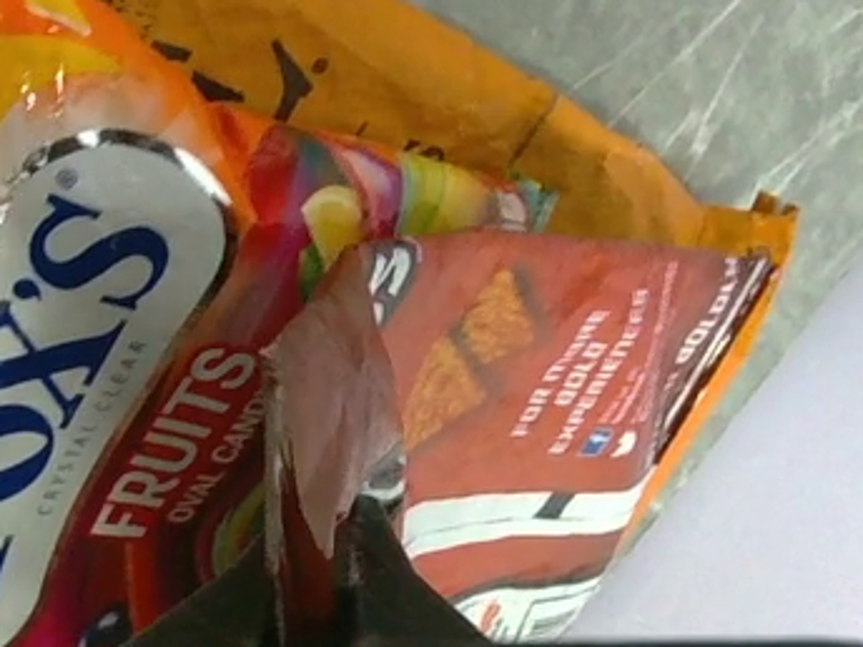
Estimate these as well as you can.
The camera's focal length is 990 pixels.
[request] If paper is unrolled rightward across the image from beyond both, which of the orange packet at 279,31 or the red packet at 555,420 vanishes under it second?
[reply] the red packet
[request] Does the left half of the photo contain less or more of the orange packet at 279,31 than the right half?
[reply] more
[request] Which side of the red packet at 555,420 do I put my fingers on to slide it closer to the gripper, right or left, in the camera view?
[reply] right
